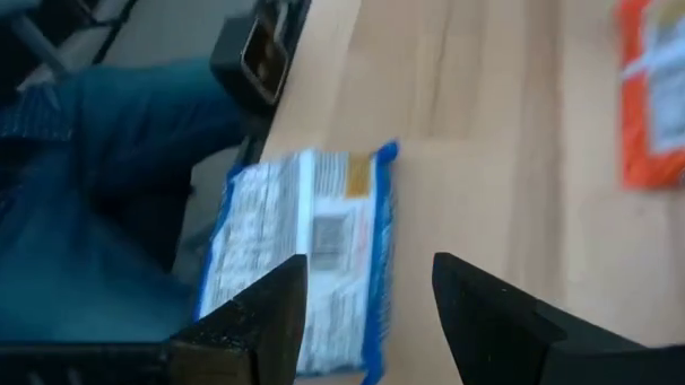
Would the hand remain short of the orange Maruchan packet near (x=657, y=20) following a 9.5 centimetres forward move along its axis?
yep
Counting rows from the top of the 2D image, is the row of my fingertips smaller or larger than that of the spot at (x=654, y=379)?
smaller
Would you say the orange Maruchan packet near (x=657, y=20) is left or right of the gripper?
right
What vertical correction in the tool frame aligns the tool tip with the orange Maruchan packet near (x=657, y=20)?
8.1 centimetres up
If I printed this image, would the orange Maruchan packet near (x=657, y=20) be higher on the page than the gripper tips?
yep
